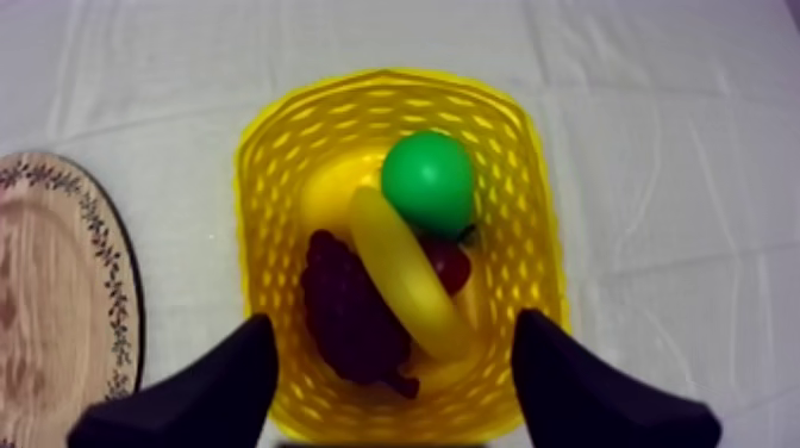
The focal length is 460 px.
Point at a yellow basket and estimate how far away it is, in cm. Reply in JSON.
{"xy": [345, 116], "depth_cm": 29.9}
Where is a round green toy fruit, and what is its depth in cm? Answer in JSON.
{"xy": [426, 172], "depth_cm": 30.6}
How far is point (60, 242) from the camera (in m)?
0.319
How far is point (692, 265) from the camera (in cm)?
37.6
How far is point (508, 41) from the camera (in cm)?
39.3
